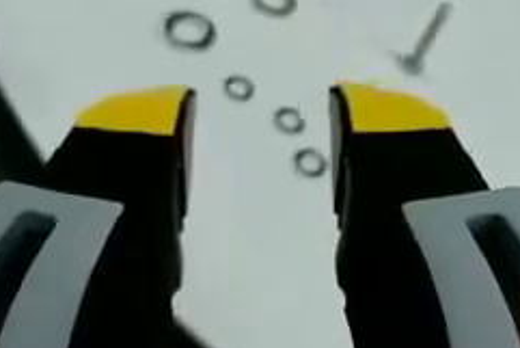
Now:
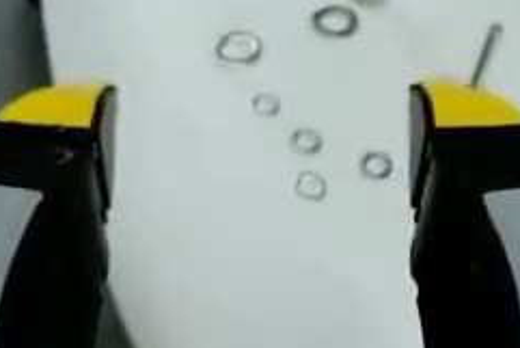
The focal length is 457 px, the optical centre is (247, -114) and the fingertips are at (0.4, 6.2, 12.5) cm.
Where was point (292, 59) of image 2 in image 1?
[245, 37]
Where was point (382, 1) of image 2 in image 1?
out of view
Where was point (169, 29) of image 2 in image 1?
[109, 5]
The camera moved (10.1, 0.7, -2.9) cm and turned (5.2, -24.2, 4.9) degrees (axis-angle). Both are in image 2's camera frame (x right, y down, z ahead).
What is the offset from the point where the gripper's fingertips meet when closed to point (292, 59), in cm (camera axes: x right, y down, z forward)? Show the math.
In image 1: (245, 37)
Lens distortion: small
With the camera's turn undone = (245, 37) rotated by (-5.2, 24.2, -4.9) degrees = (471, 94)
Shift in x = 471 - 292 = 179 px
Pixels from centre = 471 - 247 = 224 px
Depth = (focal length * move right - pixels from centre * move ahead) / shift = (457 * 10.1 - 224 * (-2.9)) / 179 = (4615.7 - (-649.6)) / 179 = 5265.3 / 179 = 29.4 cm
Right of the camera ≈ 3.1 cm
Down from the camera ≈ 11.8 cm
Offset = (right, down, depth) - fingertips = (3.1, 11.8, 29.4) - (0.4, 6.2, 12.5) = (2.7, 5.6, 16.9) cm
If I closed now, would that point be between the fingertips? no
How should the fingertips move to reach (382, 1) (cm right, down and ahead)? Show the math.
In image 1: out of view, so can't triangulate
Depth ≈ 33.5 cm
Right of the camera ≈ 10.5 cm
Down from the camera ≈ 8.9 cm
Offset = (right, down, depth) - fingertips = (10.5, 8.9, 33.5) - (0.4, 6.2, 12.5) = (10.1, 2.7, 21.0) cm
If I closed now, would that point be between the fingertips? no
